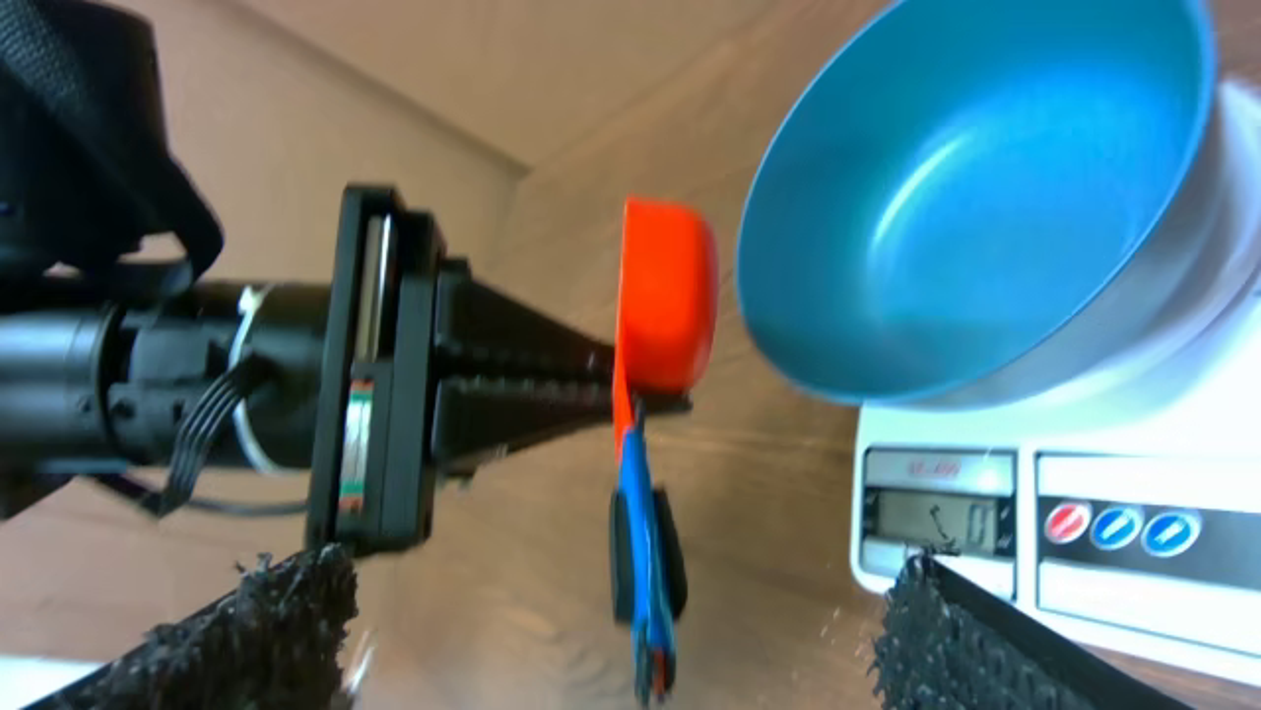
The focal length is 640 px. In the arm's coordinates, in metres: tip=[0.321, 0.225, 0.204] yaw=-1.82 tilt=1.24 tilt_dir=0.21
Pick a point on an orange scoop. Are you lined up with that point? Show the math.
Orange scoop: pixel (666, 294)
Where the gripper would land if lowered straight down: (1160, 688)
Error right in the picture ≈ -0.027 m
Error up in the picture ≈ 0.089 m
Picture right, in the arm's axes = (cos(yaw), sin(yaw)) = (cos(-1.82), sin(-1.82)) = (-0.247, -0.969)
Picture up, in the arm's axes = (-sin(yaw), cos(yaw)) = (0.969, -0.247)
Move = error right * picture right + error up * picture up = -0.027 * (-0.247, -0.969) + 0.089 * (0.969, -0.247) = (0.093, 0.004) m
Target = tip + move = (0.321, 0.225) + (0.093, 0.004) = (0.414, 0.229) m
Length of the move = sqrt(0.093^2 + 0.004^2) = 0.093 m
Lined up (within 0.02 m)? 0.093 >= 0.02, so no
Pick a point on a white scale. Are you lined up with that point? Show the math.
White scale: pixel (1088, 484)
Where the gripper would land if lowered straight down: (1160, 688)
Error right in the picture ≈ 0.010 m (as if seen from straight overhead; perspective puts the point's pixel left of the landing spot)
Error up in the picture ≈ 0.060 m
Picture right, in the arm's axes = (cos(yaw), sin(yaw)) = (cos(-1.82), sin(-1.82)) = (-0.247, -0.969)
Picture up, in the arm's axes = (-sin(yaw), cos(yaw)) = (0.969, -0.247)
Move = error right * picture right + error up * picture up = 0.010 * (-0.247, -0.969) + 0.060 * (0.969, -0.247) = (0.056, -0.025) m
Target = tip + move = (0.321, 0.225) + (0.056, -0.025) = (0.377, 0.200) m
Length of the move = sqrt(0.056^2 + (-0.025)^2) = 0.061 m
Lined up (within 0.02 m)? 0.061 >= 0.02, so no
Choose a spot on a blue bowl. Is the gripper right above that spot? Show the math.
Blue bowl: pixel (988, 141)
Where the gripper would land if lowered straight down: (1160, 688)
Error right in the picture ≈ 0.031 m (as if seen from straight overhead; perspective puts the point's pixel left of the landing spot)
Error up in the picture ≈ 0.201 m
Picture right, in the arm's axes = (cos(yaw), sin(yaw)) = (cos(-1.82), sin(-1.82)) = (-0.247, -0.969)
Picture up, in the arm's axes = (-sin(yaw), cos(yaw)) = (0.969, -0.247)
Move = error right * picture right + error up * picture up = 0.031 * (-0.247, -0.969) + 0.201 * (0.969, -0.247) = (0.187, -0.080) m
Target = tip + move = (0.321, 0.225) + (0.187, -0.080) = (0.508, 0.145) m
Length of the move = sqrt(0.187^2 + (-0.080)^2) = 0.203 m
Lined up (within 0.02 m)? 0.203 >= 0.02, so no
